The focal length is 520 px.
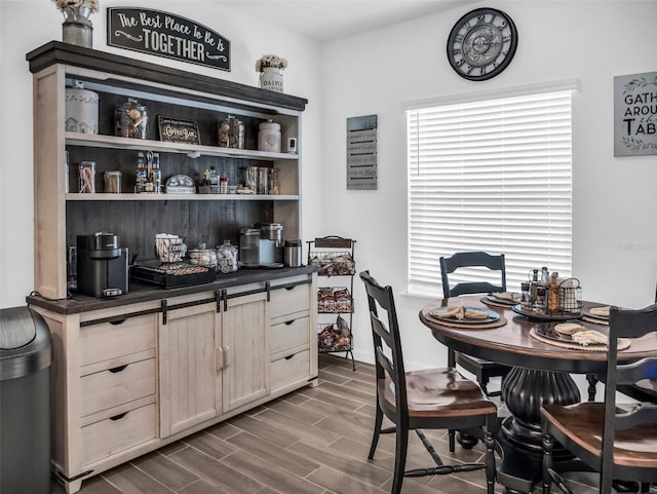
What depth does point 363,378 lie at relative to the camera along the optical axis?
388cm

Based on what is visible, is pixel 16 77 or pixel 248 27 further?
pixel 248 27

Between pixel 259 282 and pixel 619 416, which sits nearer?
pixel 619 416

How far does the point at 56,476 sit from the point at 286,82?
10.1 feet

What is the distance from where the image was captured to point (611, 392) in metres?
1.72

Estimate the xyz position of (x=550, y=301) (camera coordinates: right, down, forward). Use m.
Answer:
(1.04, 0.25, 2.41)

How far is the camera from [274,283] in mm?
3367

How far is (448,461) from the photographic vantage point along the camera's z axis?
2.66m

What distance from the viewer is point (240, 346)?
3.15 metres

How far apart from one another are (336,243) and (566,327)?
2235 mm

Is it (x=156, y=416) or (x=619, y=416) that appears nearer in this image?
(x=619, y=416)

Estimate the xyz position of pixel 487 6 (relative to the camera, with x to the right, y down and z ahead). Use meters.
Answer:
(1.07, -1.63, 3.51)

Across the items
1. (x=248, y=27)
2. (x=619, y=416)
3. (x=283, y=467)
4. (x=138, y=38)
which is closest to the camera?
(x=619, y=416)

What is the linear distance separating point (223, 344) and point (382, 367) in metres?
1.05

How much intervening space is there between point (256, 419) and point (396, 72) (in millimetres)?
2717

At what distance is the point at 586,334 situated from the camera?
2.01 metres

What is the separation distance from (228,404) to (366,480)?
3.29ft

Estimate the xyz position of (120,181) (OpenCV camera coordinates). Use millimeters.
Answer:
(-1178, -372, 2934)

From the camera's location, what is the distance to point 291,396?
353cm

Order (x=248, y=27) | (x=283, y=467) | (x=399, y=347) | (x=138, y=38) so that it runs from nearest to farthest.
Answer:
(x=399, y=347)
(x=283, y=467)
(x=138, y=38)
(x=248, y=27)

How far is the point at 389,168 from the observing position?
13.4 ft

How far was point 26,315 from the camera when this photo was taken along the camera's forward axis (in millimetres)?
2303

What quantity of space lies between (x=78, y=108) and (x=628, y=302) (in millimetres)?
3235
